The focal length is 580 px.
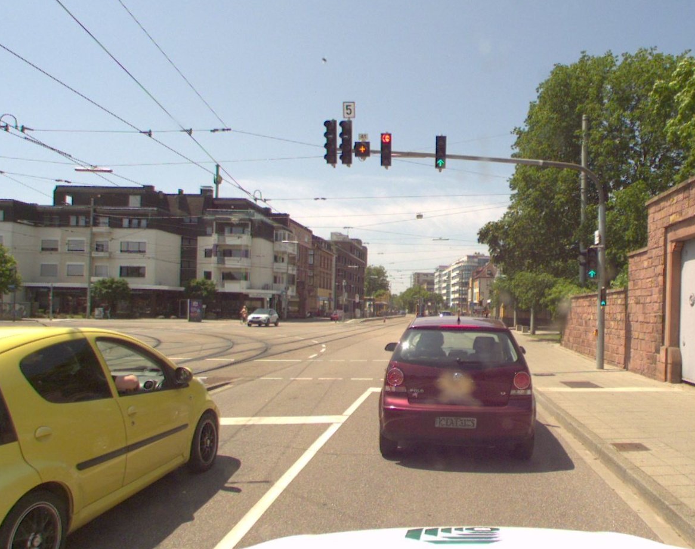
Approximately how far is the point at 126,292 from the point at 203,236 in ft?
42.7

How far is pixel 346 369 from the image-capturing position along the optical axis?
14.8m

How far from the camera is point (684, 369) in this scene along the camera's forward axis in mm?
10579

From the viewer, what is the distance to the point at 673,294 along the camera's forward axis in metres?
11.0

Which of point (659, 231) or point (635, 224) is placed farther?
point (635, 224)

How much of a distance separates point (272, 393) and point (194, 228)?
68.0 m

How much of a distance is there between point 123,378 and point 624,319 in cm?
1303

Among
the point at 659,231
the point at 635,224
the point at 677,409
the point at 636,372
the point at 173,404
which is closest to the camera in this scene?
the point at 173,404

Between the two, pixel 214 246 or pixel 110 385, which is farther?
pixel 214 246

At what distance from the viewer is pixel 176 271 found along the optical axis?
2978 inches

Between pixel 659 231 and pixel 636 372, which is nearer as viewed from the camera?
pixel 659 231

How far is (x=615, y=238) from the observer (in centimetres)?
2114

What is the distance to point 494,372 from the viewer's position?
5450 mm

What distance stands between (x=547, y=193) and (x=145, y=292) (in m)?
54.8

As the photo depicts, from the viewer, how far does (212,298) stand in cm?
7029

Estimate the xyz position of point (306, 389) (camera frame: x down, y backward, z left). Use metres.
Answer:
(2.16, -11.10, 0.67)

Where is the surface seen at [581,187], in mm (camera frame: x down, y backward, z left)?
(-3687, -23606, -10075)

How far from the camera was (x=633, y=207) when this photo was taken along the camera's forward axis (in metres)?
18.9

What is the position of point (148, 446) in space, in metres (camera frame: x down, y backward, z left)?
(1.33, -4.75, 1.49)

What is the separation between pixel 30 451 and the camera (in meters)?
3.50

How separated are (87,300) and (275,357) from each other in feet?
166

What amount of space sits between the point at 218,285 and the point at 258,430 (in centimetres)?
6925

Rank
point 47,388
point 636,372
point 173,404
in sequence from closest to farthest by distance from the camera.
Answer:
point 47,388
point 173,404
point 636,372
